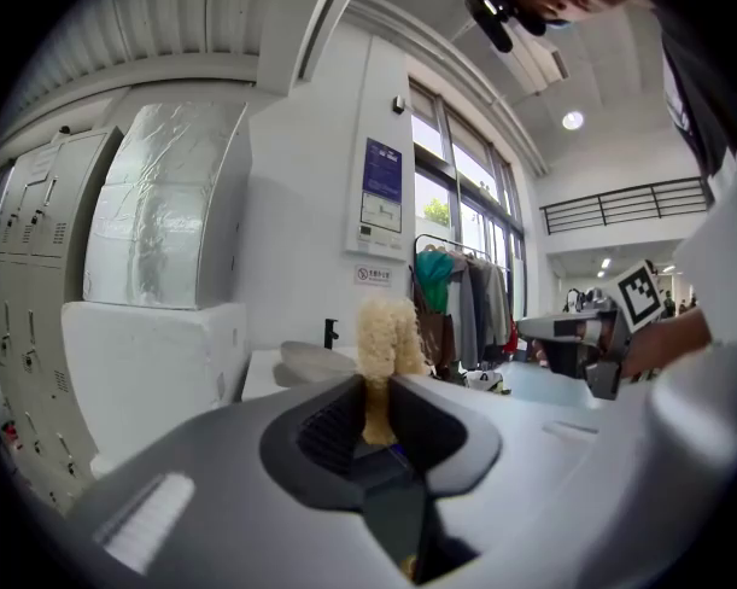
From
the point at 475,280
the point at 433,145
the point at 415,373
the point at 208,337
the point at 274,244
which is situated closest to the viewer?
the point at 415,373

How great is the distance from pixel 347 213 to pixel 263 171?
516 mm

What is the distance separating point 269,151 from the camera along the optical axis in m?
0.763

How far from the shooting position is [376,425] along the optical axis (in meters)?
0.102

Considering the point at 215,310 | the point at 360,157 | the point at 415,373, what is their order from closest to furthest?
the point at 415,373 < the point at 215,310 < the point at 360,157

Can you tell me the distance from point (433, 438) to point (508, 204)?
15.125ft

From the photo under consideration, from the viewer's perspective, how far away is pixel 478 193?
218.4 cm

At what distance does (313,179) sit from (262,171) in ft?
0.908

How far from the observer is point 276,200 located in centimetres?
80.6

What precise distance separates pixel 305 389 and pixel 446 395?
6.6cm

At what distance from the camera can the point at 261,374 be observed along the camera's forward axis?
1.793ft

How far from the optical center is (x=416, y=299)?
113.1 centimetres

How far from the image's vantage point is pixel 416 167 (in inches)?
67.64

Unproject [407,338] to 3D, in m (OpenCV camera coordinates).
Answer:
(0.023, 0.027, 0.108)

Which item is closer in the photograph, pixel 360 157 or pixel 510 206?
pixel 360 157

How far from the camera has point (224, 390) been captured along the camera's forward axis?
0.367 meters

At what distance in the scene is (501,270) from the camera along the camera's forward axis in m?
1.274

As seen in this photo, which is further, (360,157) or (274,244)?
(360,157)

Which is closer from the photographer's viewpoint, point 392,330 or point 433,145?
point 392,330

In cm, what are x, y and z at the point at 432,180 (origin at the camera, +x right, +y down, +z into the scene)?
(76.7, -136.6, 189.5)

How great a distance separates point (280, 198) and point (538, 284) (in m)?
4.643

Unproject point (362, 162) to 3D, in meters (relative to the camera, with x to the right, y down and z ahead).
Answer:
(-0.040, -0.848, 1.010)

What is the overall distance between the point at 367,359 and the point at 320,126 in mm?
1401
